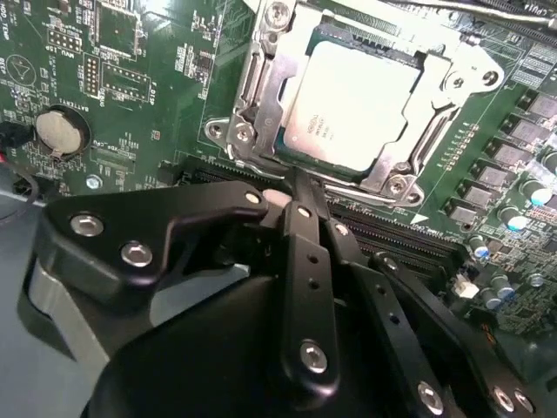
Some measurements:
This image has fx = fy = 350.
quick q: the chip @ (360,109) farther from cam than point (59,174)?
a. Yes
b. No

b.

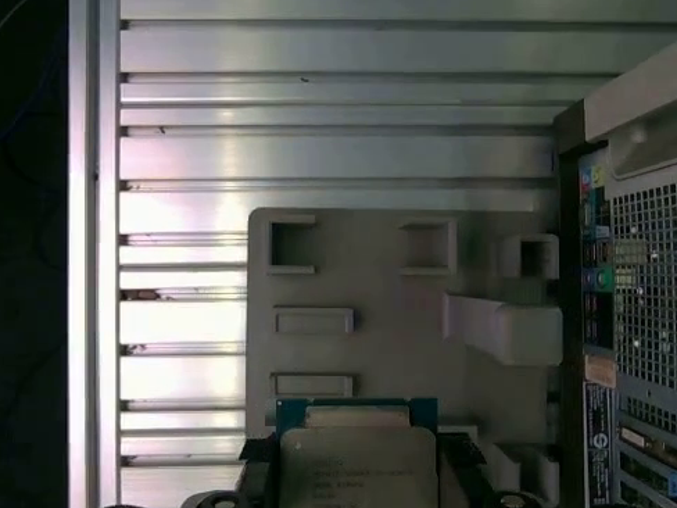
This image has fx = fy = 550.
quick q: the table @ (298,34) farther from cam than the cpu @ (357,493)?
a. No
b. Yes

b.

